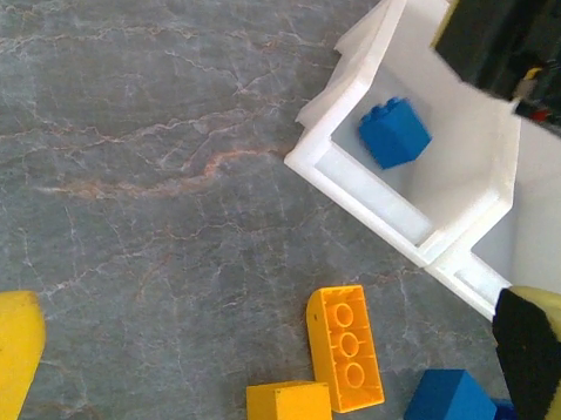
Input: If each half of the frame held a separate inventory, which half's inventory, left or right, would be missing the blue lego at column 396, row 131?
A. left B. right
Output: A
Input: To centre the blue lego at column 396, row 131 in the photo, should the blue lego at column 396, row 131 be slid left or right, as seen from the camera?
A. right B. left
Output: B
